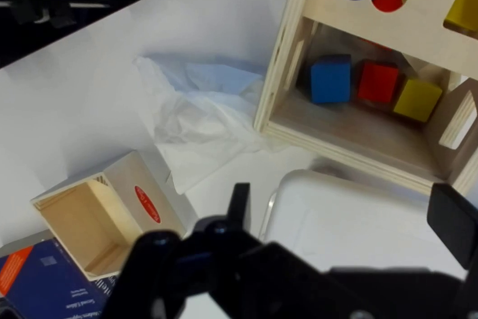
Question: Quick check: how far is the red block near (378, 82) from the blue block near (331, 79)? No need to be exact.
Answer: Looks like 49 millimetres.

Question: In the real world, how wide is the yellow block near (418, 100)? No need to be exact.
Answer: It's about 31 millimetres across.

